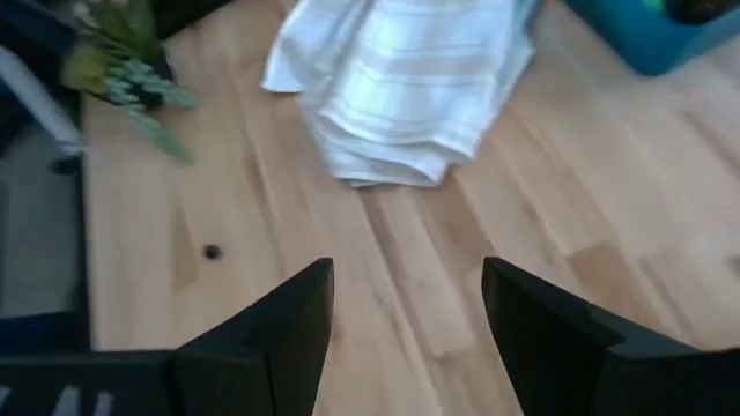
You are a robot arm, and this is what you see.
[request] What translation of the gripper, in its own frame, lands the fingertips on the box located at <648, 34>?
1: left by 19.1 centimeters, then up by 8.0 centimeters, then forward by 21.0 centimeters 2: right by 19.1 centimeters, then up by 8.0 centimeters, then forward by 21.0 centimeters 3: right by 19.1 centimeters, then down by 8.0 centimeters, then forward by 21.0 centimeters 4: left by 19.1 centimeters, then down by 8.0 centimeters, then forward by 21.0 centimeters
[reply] 2
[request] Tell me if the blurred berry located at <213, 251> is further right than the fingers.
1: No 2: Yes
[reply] 1
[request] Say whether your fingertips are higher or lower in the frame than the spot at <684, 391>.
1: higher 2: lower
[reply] 1
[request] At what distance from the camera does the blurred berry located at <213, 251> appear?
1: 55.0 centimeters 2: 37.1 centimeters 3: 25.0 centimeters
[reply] 2
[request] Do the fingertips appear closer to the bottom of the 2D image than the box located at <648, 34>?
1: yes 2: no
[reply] 1
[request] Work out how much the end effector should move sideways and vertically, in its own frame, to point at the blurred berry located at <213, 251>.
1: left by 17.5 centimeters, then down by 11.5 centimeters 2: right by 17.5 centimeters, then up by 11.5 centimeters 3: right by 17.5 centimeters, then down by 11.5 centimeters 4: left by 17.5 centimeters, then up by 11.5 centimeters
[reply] 1
